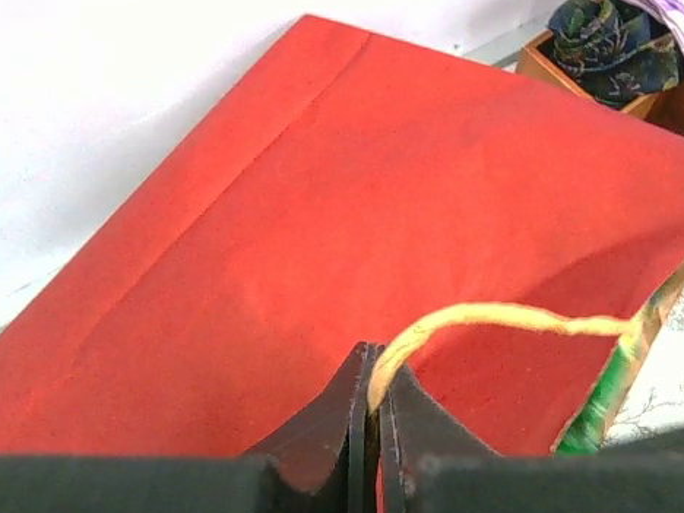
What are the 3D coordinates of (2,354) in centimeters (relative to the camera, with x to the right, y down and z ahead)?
(-15.5, 4.5, 26.8)

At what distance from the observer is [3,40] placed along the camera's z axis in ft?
0.931

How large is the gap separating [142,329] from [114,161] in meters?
0.173

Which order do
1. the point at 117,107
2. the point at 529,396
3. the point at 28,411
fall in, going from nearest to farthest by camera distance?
the point at 529,396, the point at 28,411, the point at 117,107

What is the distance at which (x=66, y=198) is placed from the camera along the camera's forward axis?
38.6cm

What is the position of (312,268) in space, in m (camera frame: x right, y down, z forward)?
(-0.012, 0.005, 0.241)

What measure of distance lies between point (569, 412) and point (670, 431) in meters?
0.036

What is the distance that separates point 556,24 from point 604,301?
10.37 inches

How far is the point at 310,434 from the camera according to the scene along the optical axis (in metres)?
0.085

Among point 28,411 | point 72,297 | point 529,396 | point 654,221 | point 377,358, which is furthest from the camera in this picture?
point 72,297

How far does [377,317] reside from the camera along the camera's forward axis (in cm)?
22.1

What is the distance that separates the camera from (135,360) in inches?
9.53

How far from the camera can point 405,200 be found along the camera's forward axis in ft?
0.802

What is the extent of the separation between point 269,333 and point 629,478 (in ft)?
0.671

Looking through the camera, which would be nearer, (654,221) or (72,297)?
(654,221)

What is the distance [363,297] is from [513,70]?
340 millimetres

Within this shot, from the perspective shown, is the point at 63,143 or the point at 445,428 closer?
the point at 445,428

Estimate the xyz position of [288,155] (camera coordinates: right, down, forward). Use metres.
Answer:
(-0.025, -0.049, 0.281)

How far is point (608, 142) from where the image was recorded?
0.226 metres

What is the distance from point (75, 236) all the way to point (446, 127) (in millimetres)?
289

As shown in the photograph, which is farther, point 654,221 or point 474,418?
point 654,221

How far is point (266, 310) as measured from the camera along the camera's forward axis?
0.236 meters

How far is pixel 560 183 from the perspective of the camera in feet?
0.736
